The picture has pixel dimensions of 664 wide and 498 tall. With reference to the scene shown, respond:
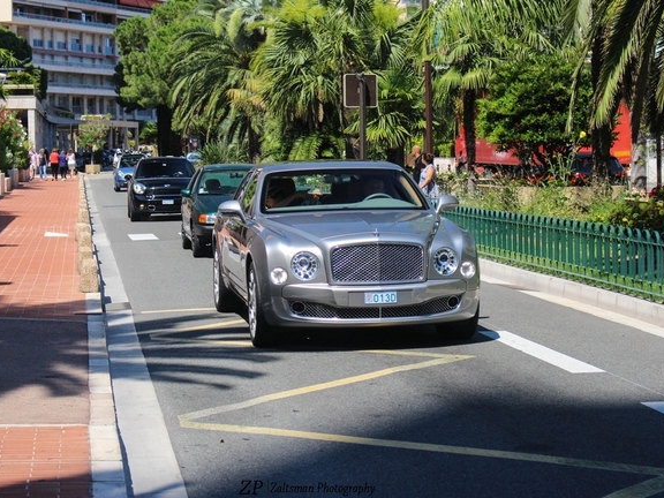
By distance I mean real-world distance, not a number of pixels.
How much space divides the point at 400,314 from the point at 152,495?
14.0ft

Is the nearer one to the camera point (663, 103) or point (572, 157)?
point (663, 103)

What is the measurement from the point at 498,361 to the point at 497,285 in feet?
20.6

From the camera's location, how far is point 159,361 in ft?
32.3

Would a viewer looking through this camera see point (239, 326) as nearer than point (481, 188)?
Yes

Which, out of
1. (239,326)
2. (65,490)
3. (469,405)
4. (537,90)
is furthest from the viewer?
(537,90)

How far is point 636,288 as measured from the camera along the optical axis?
1280 centimetres

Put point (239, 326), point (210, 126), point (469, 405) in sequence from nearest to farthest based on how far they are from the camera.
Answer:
point (469, 405) → point (239, 326) → point (210, 126)

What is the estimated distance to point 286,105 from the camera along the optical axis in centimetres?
3467

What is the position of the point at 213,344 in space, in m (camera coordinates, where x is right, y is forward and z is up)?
(-1.11, 10.65, -0.89)

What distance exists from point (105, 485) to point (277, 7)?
44750 mm

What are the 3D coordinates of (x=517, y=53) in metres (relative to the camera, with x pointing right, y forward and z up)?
(4.91, 30.01, 5.19)

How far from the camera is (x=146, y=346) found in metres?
10.7

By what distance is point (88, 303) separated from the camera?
1297 centimetres

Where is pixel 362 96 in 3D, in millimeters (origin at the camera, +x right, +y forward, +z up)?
(622, 23057, 3111)

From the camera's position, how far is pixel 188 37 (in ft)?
172

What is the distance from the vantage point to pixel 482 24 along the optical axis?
20.2m

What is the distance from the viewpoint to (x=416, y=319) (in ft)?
32.3

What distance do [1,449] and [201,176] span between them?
15.5 metres

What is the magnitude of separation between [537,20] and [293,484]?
14691 mm

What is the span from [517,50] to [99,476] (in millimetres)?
25630

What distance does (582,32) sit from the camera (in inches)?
708

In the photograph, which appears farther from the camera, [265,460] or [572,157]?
[572,157]
